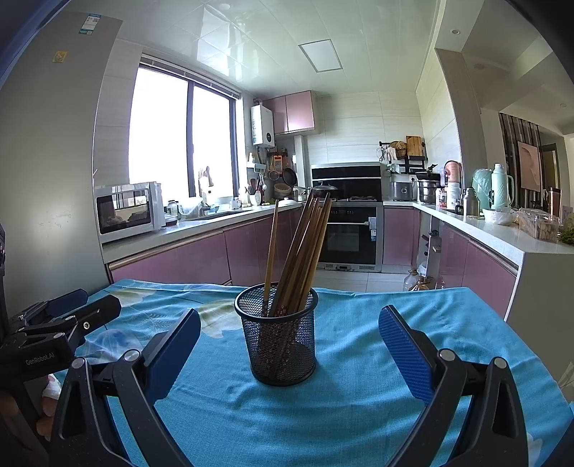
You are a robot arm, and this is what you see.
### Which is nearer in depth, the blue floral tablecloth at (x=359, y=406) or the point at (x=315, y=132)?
Going with the blue floral tablecloth at (x=359, y=406).

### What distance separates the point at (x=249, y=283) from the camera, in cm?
155.7 cm from the camera.

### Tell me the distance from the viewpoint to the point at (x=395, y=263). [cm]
About 225.7 cm from the camera.

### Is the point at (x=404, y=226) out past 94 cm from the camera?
Yes

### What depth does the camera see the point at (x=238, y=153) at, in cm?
The depth is 242.4 cm.

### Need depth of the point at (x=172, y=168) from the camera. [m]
About 1.609 m.

